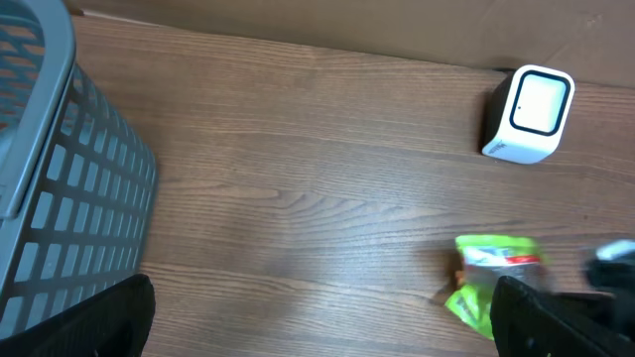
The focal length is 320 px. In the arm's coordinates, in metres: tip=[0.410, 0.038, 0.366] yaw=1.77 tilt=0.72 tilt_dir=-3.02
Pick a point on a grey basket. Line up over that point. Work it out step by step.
Grey basket: pixel (77, 165)
Spot straight below the gripper: (298, 271)
Gap right in the image: about -0.194 m
Gap up in the image: about 0.088 m
Image right, in the arm's axes = (cos(yaw), sin(yaw)) = (cos(1.77), sin(1.77)) = (-0.198, 0.980)
Image up, in the arm's axes = (-sin(yaw), cos(yaw)) = (-0.980, -0.198)
Move = gap right * image right + gap up * image up = -0.194 * (-0.198, 0.980) + 0.088 * (-0.980, -0.198) = (-0.048, -0.208) m
Goal = tip + move = (0.410, 0.038) + (-0.048, -0.208) = (0.362, -0.170) m
Distance to move = sqrt((-0.048)^2 + (-0.208)^2) = 0.213 m
Lined up to begin with (within 0.02 m)? 0.213 >= 0.02, so no
